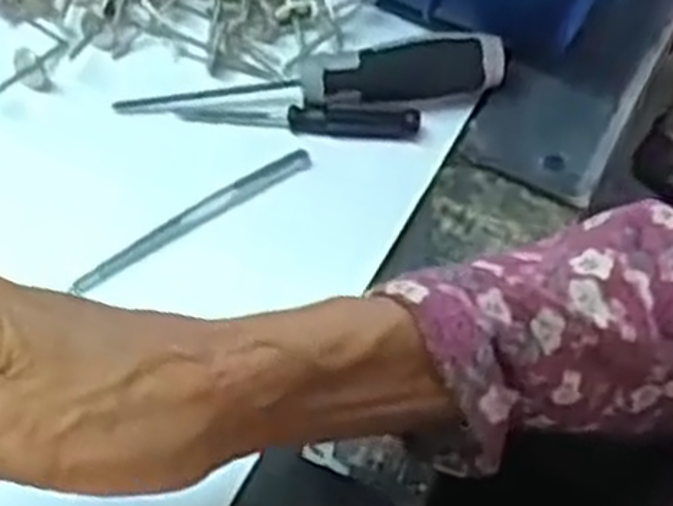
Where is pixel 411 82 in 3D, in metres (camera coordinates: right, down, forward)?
(0.028, -0.064, 0.418)

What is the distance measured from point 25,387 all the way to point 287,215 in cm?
19.1

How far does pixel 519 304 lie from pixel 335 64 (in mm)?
168

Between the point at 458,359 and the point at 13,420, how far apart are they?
11.5 centimetres

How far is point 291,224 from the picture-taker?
402 millimetres

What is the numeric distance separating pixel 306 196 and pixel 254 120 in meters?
0.039

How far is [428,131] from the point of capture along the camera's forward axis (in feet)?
1.390

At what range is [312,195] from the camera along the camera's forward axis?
1.341ft

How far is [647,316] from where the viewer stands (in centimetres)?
28.7

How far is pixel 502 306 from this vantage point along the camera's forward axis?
27.9cm

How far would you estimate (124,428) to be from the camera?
229 mm

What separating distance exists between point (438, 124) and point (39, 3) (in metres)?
0.172

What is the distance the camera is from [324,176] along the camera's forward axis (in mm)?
412

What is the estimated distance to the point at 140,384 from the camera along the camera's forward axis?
230 millimetres

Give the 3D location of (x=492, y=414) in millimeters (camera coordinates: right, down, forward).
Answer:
(42, 44, 285)

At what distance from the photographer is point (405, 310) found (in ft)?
0.892

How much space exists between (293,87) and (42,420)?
22.8 centimetres

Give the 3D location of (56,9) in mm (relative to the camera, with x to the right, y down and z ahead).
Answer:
(-116, -100, 442)
